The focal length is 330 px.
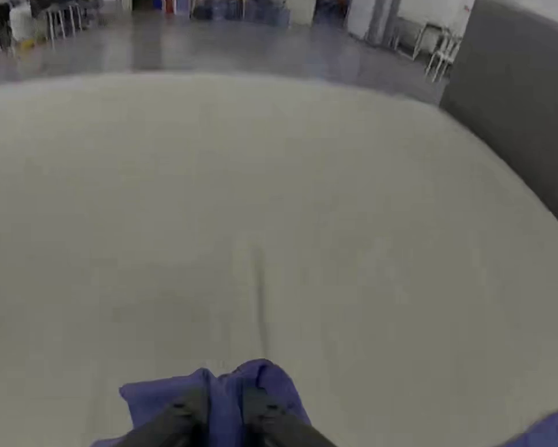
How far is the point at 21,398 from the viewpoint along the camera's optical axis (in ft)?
0.704

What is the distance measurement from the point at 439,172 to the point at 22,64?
3.905 metres

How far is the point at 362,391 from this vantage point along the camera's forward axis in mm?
307

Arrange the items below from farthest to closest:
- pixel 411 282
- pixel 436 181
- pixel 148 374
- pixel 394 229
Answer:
pixel 436 181, pixel 394 229, pixel 411 282, pixel 148 374

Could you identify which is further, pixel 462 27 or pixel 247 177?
pixel 462 27

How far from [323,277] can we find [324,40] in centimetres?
586.8

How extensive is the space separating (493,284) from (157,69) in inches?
116.97

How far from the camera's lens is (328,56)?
13.831ft

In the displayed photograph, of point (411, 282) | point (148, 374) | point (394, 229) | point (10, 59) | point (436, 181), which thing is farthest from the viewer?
point (10, 59)

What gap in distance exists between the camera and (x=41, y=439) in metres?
0.195

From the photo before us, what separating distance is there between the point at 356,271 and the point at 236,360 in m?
0.207

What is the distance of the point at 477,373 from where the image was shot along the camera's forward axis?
1.138 feet

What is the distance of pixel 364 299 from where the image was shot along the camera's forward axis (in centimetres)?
40.1

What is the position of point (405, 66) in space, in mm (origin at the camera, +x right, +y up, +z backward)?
(2229, 2692, -5033)

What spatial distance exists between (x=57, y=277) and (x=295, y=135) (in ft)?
1.779

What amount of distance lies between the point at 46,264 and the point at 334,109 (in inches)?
31.03

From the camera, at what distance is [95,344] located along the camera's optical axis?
281mm

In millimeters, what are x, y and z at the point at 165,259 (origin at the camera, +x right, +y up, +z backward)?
(-139, -43, -383)

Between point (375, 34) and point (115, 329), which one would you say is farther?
point (375, 34)

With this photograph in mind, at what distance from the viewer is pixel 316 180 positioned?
22.89 inches

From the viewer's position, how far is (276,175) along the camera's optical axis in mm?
568

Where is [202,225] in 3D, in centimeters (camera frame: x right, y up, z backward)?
(-10.4, -0.2, -43.9)

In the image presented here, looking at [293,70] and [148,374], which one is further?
[293,70]
